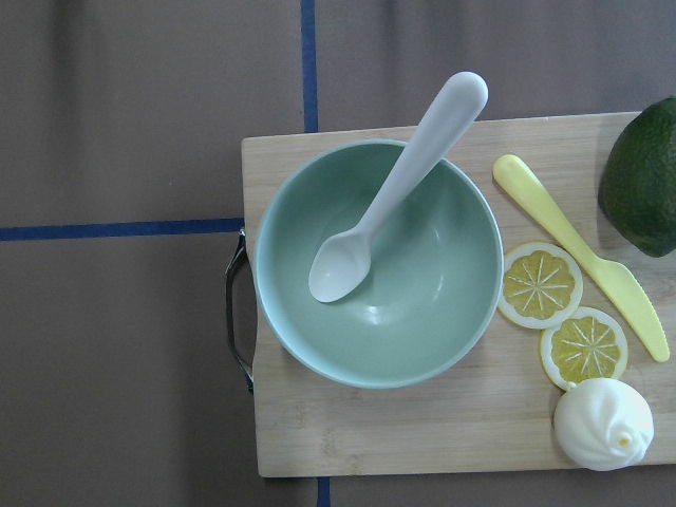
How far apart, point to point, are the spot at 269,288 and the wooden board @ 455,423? 6 inches
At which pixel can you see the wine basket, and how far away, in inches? The camera can't see the wine basket from here.
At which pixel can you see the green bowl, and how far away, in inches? 379,264, 13 inches
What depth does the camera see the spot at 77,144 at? 14 inches
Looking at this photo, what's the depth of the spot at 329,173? 11 inches
